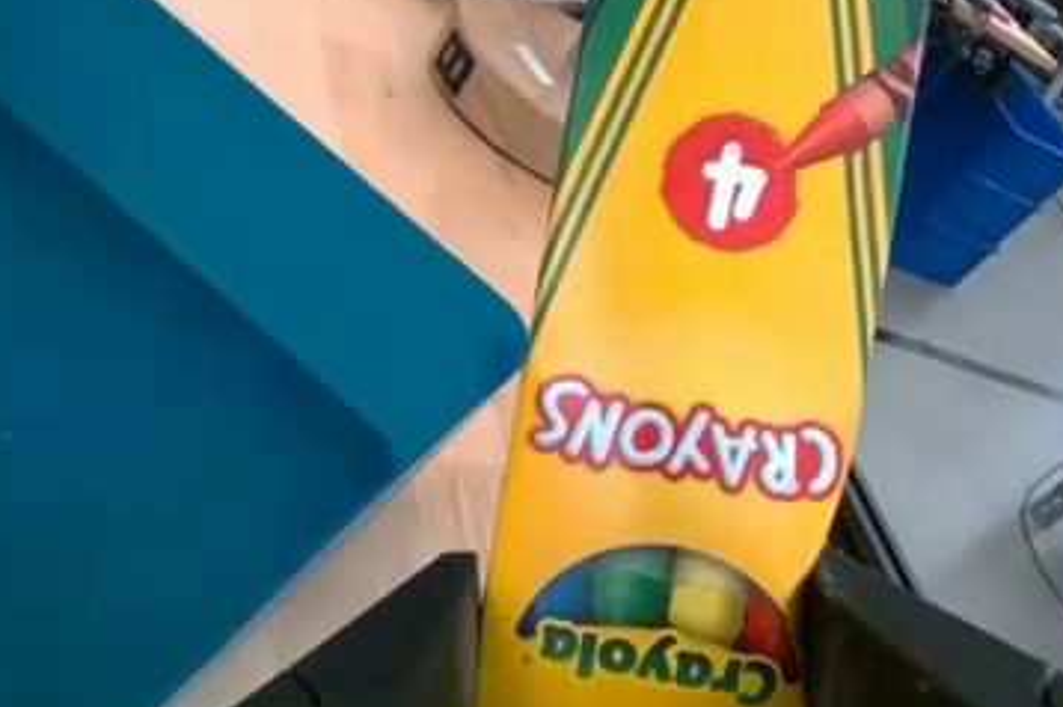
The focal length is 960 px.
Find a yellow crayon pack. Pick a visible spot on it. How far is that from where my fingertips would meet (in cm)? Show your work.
Where the fingertips would meet: at (634, 587), depth ≈ 10.9 cm
Yellow crayon pack: at (749, 49), depth ≈ 10.3 cm
Forward = object depth - fingertip depth = 10.3 - 10.9 = -0.6 cm
Right of the fingertips ≈ 1.2 cm
Down from the fingertips ≈ -5.9 cm
Straight-line distance = sqrt(forward^2 + right^2 + down^2) = sqrt((-0.6)^2 + 1.2^2 + (-5.9)^2) = 6.1 cm
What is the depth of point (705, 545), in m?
0.099
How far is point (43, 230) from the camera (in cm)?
30.2
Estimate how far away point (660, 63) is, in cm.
10.3
